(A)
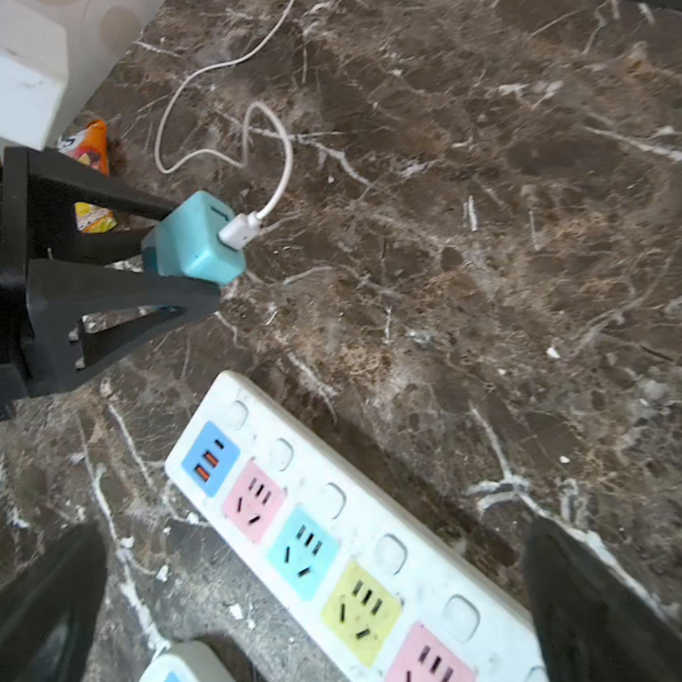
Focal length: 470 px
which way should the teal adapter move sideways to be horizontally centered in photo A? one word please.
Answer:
right
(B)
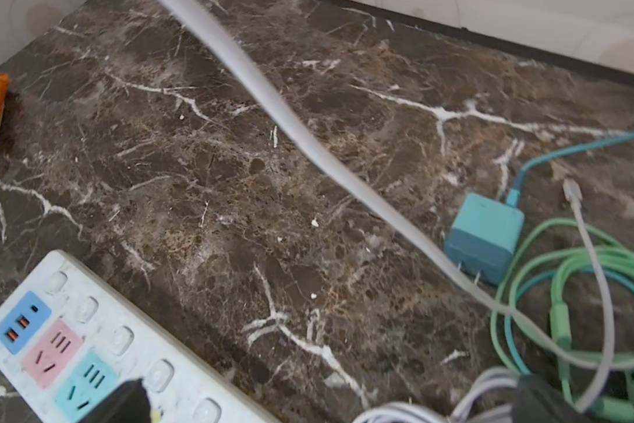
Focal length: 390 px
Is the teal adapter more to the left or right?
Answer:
right
